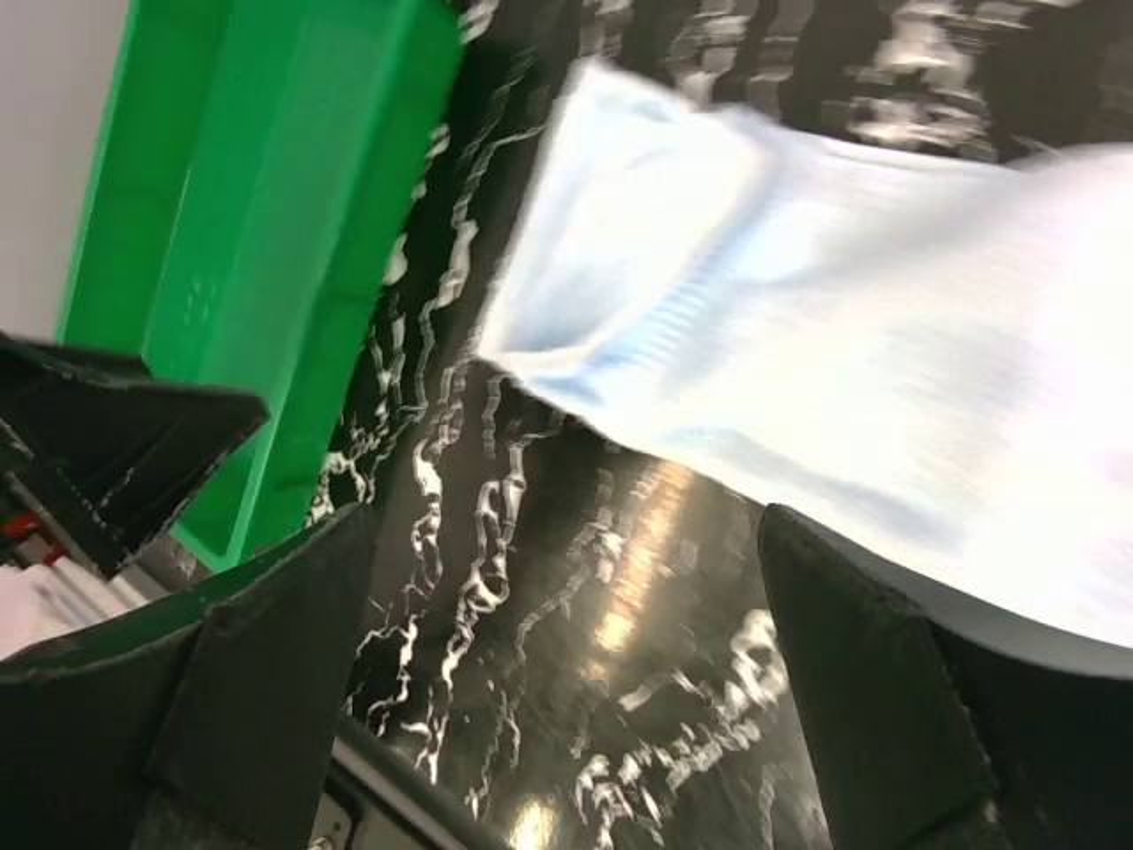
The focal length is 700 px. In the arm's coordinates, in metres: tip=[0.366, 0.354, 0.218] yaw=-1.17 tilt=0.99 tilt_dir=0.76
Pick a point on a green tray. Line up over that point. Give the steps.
Green tray: pixel (266, 231)
Going straight down, the gripper lands at: (764, 485)
Offset right in the image ≈ -0.344 m
Offset up in the image ≈ 0.174 m
Image right, in the arm's axes = (cos(yaw), sin(yaw)) = (cos(-1.17), sin(-1.17)) = (0.390, -0.921)
Image up, in the arm's axes = (-sin(yaw), cos(yaw)) = (0.921, 0.390)
Move = offset right × image right + offset up × image up = -0.344 × (0.390, -0.921) + 0.174 × (0.921, 0.390) = (0.026, 0.385) m
Target = tip + move = (0.366, 0.354) + (0.026, 0.385) = (0.392, 0.739) m
Distance to move = √(0.026² + 0.385²) = 0.386 m
Already lined up (within 0.02 m)? 0.386 ≥ 0.02, so no
